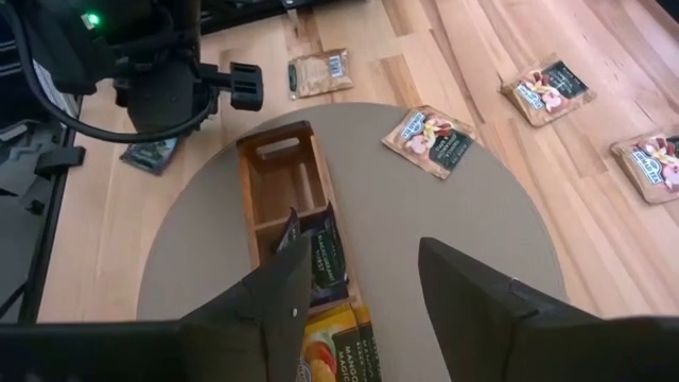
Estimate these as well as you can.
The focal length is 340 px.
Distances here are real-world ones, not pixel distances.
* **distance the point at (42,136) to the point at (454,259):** 137.6 centimetres
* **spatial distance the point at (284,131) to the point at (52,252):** 29.4 centimetres
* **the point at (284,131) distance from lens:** 30.8 centimetres
